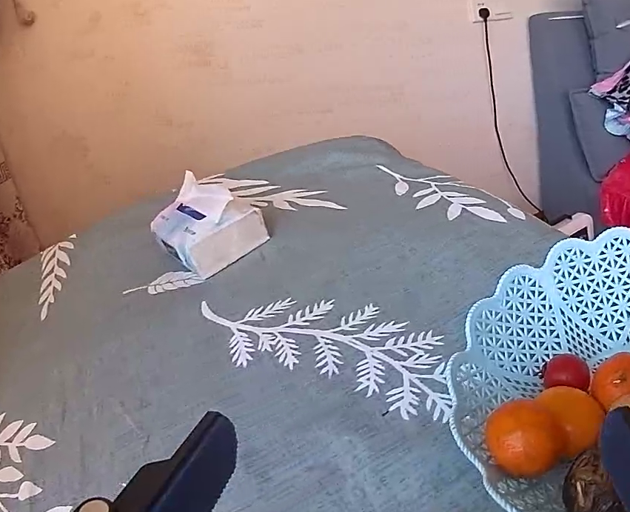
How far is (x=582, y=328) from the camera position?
0.257 meters

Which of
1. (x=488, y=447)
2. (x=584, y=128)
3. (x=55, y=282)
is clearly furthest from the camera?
(x=584, y=128)

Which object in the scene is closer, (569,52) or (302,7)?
(302,7)

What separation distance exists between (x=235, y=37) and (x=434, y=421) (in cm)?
116.7

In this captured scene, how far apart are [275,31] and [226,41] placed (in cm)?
13.8

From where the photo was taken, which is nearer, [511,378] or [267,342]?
[511,378]

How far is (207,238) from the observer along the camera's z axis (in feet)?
1.515

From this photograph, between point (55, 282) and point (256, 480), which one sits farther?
point (55, 282)

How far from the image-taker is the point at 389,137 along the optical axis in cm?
139.2

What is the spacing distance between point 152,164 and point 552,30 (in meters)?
1.369

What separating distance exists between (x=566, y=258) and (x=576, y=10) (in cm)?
166.6

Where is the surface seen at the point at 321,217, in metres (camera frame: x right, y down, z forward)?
(0.007, -0.044, 0.525)

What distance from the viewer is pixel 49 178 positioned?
3.661 feet

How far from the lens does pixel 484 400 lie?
227 mm

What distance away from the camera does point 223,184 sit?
2.150ft

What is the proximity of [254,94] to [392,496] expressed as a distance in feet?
3.860

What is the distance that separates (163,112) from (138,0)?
1.078 feet

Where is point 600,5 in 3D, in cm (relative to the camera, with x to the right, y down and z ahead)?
(89.5, -87.6, 113.9)

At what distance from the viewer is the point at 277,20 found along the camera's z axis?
1.155 meters

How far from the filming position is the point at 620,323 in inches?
9.83

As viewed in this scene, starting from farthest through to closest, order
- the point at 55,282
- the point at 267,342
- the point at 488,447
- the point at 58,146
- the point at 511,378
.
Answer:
the point at 58,146, the point at 55,282, the point at 267,342, the point at 511,378, the point at 488,447

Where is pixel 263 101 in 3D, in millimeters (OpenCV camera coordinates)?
(-159, -431, 1237)

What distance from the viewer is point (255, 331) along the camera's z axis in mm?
377
